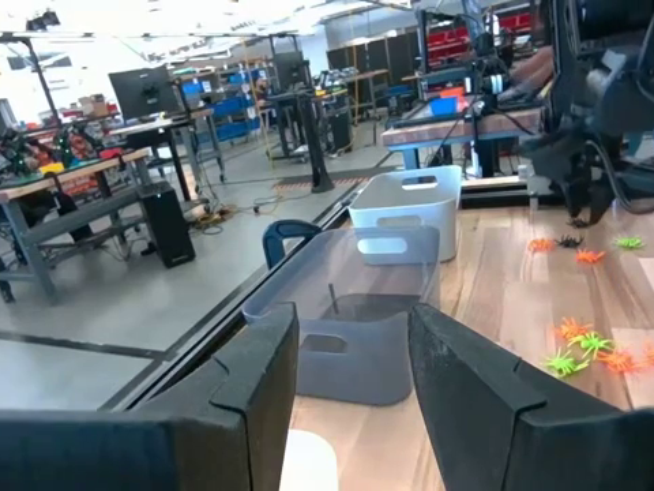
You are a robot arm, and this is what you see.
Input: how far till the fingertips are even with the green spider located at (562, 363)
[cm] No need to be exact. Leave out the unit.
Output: 20
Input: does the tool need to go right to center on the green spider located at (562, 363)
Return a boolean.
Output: True
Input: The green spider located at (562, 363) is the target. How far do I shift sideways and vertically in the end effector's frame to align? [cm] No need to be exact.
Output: right 18, down 15
